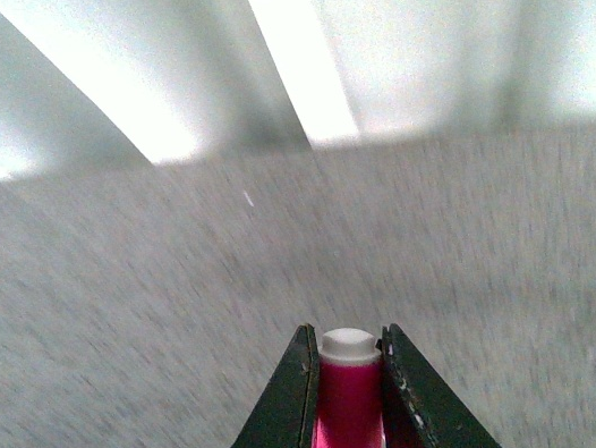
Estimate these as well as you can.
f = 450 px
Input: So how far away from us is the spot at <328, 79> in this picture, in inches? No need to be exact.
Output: The distance between the lens and the spot at <328, 79> is 10 inches.
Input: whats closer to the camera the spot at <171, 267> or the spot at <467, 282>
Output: Looking at the spot at <171, 267> and the spot at <467, 282>, what sits nearer the lens is the spot at <467, 282>.
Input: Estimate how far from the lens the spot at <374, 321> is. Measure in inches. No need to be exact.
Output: The photo places the spot at <374, 321> at a depth of 10 inches.
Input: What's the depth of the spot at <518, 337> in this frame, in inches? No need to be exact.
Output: The spot at <518, 337> has a depth from the camera of 9 inches.
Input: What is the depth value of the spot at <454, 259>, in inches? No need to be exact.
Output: Seen from the camera, the spot at <454, 259> lies at a depth of 10 inches.
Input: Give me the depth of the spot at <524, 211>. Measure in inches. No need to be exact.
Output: The estimated depth of the spot at <524, 211> from the camera is 10 inches.
